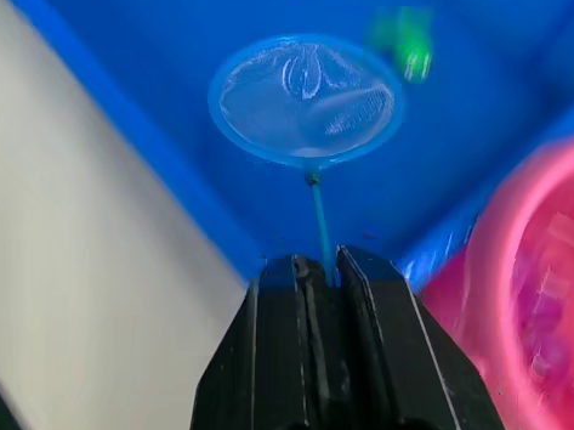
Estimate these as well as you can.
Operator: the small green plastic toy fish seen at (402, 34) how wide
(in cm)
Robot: 3.1 cm.
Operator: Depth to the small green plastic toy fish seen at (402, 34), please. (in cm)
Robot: 25.4 cm.
